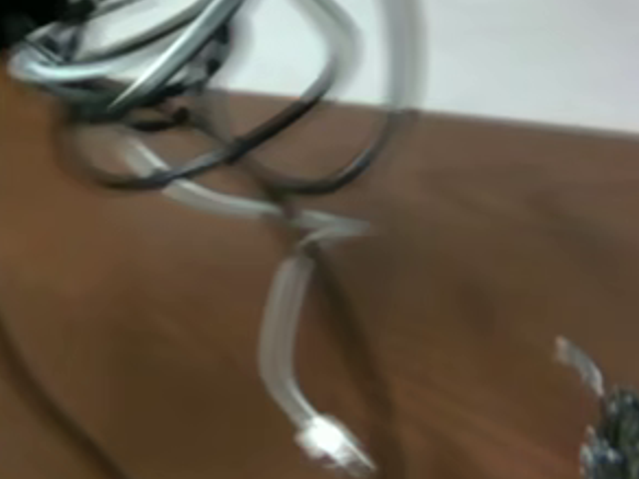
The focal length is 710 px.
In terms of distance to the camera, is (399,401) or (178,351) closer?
(399,401)

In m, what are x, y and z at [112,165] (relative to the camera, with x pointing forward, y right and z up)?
(0.782, -0.236, 0.084)

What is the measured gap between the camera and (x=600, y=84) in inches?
24.09

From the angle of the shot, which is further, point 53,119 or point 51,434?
point 53,119

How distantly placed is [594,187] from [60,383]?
43.8 cm

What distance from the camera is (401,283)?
0.538m

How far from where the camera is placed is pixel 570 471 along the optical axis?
0.401 metres

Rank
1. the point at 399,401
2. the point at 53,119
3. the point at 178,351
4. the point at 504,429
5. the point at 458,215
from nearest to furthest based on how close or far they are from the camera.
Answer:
the point at 504,429
the point at 399,401
the point at 178,351
the point at 458,215
the point at 53,119

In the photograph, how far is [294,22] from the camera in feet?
2.441

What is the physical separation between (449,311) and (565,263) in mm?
89

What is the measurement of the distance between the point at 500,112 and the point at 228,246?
281 mm

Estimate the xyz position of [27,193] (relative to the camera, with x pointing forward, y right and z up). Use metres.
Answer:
(0.776, -0.335, 0.052)

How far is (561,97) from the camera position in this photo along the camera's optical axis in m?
0.638

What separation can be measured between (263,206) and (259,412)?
23.3 cm

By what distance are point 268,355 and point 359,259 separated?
0.372 feet

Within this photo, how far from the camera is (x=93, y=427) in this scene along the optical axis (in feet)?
1.593

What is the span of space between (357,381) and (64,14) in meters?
0.307

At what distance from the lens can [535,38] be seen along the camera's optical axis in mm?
616

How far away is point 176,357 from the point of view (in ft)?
1.718

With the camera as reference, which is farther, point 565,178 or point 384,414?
point 565,178

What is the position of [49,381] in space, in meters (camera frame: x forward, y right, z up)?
(0.529, -0.208, -0.110)

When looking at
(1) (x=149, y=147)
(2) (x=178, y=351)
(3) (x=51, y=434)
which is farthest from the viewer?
(1) (x=149, y=147)

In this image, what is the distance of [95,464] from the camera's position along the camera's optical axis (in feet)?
1.509
